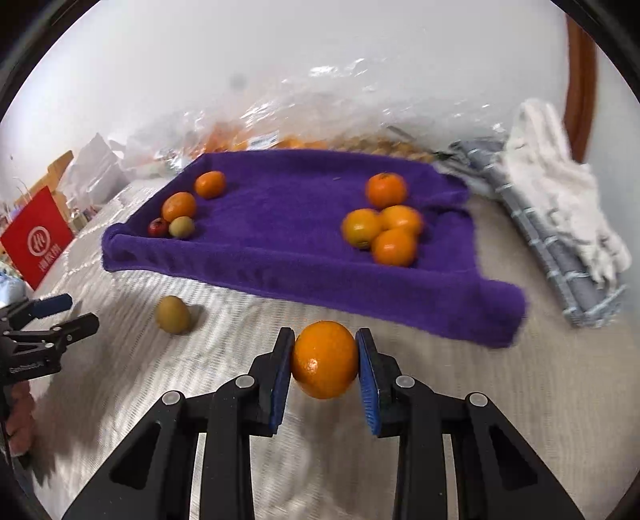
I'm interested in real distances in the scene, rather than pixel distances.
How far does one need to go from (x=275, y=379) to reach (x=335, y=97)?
41.3 cm

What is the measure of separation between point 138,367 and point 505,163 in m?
0.419

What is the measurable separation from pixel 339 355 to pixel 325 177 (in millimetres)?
255

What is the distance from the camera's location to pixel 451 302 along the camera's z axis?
142 millimetres

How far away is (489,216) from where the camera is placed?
0.262m

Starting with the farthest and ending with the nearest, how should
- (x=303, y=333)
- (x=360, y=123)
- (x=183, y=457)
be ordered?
(x=360, y=123), (x=303, y=333), (x=183, y=457)

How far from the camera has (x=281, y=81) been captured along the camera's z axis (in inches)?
13.57

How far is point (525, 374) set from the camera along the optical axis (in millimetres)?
123

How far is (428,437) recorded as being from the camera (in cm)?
5.2

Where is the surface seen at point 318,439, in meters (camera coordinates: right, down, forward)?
(-0.004, 0.090, 0.111)

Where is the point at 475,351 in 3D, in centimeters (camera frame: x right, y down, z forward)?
(10.5, 5.5, 14.3)

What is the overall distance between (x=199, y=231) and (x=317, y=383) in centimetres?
20.6

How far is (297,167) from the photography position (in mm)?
304

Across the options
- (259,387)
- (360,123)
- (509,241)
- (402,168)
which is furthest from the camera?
(360,123)

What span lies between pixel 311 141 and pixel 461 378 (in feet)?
1.178

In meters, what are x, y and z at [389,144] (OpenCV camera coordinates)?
(0.099, -0.198, 0.336)

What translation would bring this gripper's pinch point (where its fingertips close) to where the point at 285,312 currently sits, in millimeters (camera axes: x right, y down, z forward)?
(-29, -9, 42)

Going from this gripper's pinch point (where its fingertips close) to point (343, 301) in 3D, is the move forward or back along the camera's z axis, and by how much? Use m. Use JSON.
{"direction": "forward", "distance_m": 0.036}

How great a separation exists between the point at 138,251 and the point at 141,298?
44mm

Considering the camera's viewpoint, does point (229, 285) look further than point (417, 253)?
No

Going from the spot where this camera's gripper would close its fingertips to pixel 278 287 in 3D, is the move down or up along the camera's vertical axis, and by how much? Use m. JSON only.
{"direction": "up", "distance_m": 0.026}

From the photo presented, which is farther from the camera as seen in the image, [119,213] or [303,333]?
[119,213]

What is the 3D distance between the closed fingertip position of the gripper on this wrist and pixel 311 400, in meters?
0.037

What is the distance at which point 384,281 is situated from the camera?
0.148 metres

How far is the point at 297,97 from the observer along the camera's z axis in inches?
13.53

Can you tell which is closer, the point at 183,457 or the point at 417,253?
the point at 183,457

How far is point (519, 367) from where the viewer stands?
0.128 m
